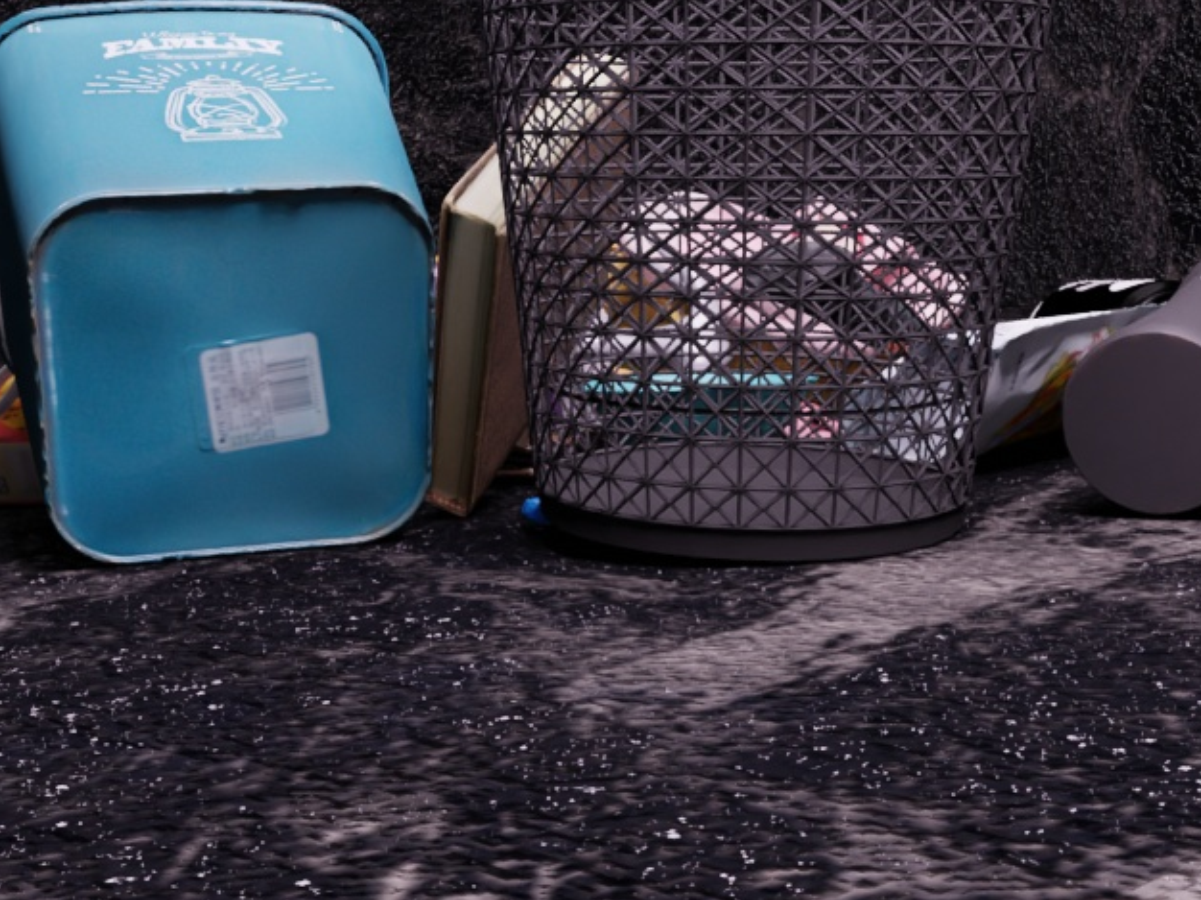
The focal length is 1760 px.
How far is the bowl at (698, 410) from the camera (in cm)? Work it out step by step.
Edges: (583, 394), (811, 394)
True span across the view: about 11.4 cm
Span in pixels = 811 - 583 = 228 px
Distance from the camera = focal length * true span / span in pixels = 1760 * 11.4 / 228 = 88.0 cm
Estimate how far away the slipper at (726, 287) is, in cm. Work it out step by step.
Edges: (604, 285), (966, 287)
True span across the view: about 21.5 cm
Span in pixels = sqrt((966 - 604)^2 + (287 - 285)^2) = 362 px
Distance from the camera = focal length * true span / span in pixels = 1760 * 21.5 / 362 = 104.5 cm
